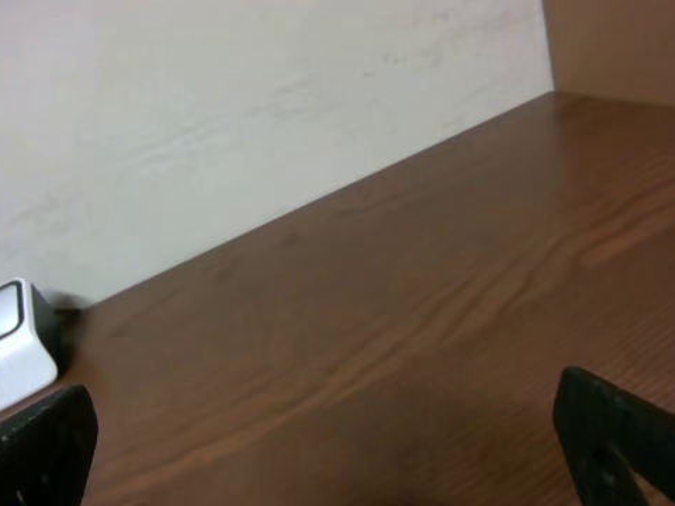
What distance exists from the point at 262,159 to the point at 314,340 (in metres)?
0.280

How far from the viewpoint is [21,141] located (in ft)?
1.588

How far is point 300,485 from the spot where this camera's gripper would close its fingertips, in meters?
0.212

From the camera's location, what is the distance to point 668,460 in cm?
6.9

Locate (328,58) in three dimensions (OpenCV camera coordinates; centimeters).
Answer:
(-1.2, -23.6, 55.0)

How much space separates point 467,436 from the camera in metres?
0.271

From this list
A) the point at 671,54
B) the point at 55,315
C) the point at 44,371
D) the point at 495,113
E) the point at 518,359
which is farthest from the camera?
the point at 495,113

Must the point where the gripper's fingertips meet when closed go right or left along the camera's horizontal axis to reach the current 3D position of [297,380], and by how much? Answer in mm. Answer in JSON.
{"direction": "left", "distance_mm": 26}

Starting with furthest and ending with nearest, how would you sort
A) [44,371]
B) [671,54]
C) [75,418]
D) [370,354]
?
[671,54]
[44,371]
[370,354]
[75,418]

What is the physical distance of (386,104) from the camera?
0.596m

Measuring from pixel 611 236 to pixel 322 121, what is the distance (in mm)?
348

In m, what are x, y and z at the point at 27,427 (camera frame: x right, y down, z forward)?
(-0.051, 0.029, 0.072)

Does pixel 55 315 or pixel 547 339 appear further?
pixel 55 315

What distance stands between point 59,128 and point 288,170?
0.880 feet

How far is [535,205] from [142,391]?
0.406 meters

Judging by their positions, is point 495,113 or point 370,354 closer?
point 370,354

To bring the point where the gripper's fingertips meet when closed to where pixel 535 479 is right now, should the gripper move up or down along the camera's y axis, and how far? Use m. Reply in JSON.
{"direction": "down", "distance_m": 0.083}

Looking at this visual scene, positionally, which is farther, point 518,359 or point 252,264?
point 252,264

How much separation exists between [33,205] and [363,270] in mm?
394

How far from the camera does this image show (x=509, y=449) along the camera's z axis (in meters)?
0.257

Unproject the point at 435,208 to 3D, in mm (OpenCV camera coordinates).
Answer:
(106, -48, 505)

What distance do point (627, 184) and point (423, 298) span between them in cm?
22.5

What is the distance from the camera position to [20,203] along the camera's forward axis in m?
0.508

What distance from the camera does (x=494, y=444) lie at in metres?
0.262

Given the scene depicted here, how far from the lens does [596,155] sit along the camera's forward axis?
0.496m

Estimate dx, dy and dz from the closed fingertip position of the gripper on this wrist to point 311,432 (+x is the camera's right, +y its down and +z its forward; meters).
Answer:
(-0.013, 0.087, 0.212)

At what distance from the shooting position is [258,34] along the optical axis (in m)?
0.515
